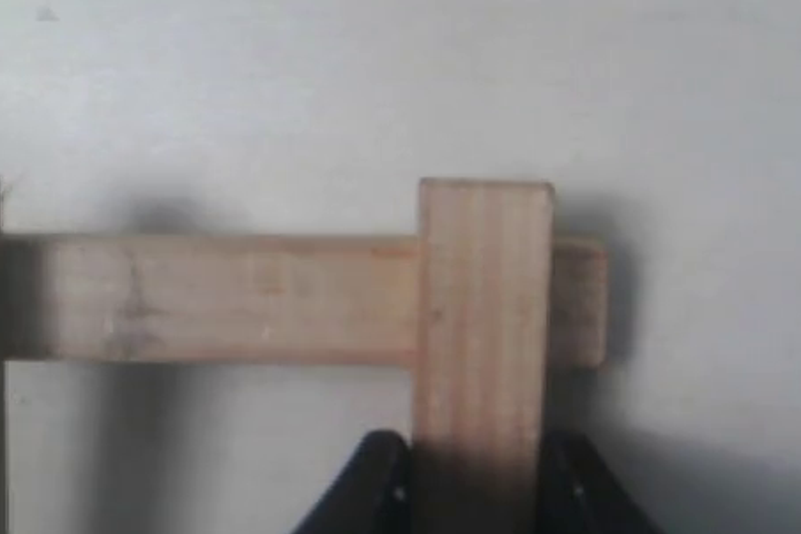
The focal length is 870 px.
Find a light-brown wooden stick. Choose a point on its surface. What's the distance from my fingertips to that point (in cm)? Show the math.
Where the fingertips would meet: at (478, 499), depth ≈ 12.0 cm
Light-brown wooden stick: at (487, 232), depth ≈ 10.2 cm
Forward = object depth - fingertip depth = 10.2 - 12.0 = -1.8 cm
Right of the fingertips ≈ 0.1 cm
Down from the fingertips ≈ -3.6 cm
Total distance = sqrt(forward^2 + right^2 + down^2) = sqrt((-1.8)^2 + 0.1^2 + (-3.6)^2) = 4.0 cm
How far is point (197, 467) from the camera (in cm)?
13.8
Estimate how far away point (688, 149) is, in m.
0.123
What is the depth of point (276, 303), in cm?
10.9
